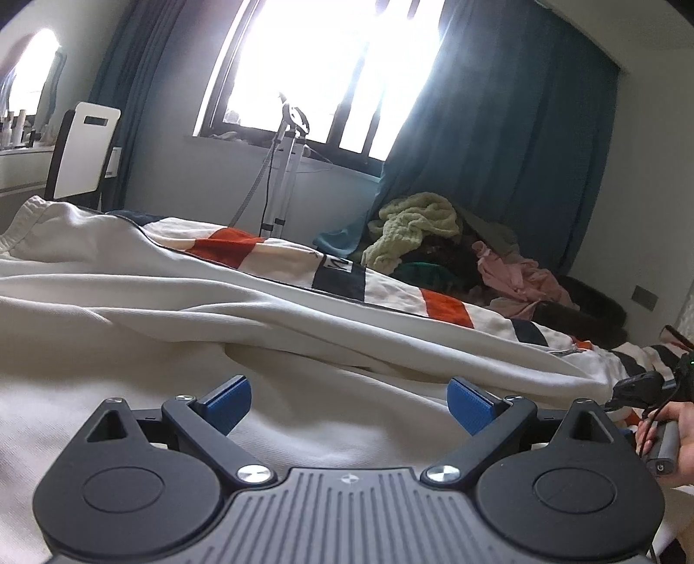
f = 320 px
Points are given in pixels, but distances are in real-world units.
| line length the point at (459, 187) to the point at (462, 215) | 31.2 cm |
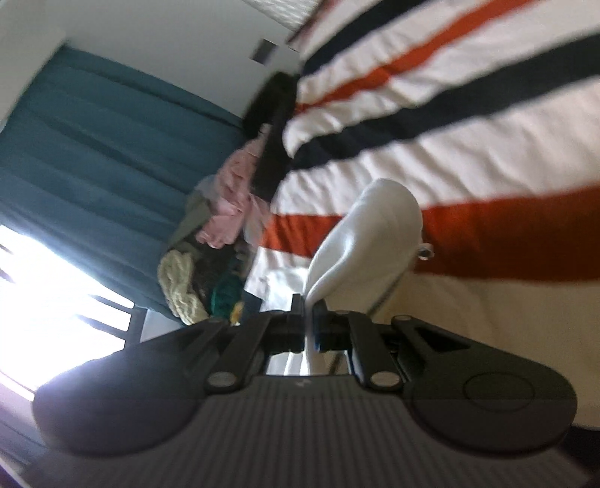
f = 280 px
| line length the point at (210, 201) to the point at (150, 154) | 65.4 cm |
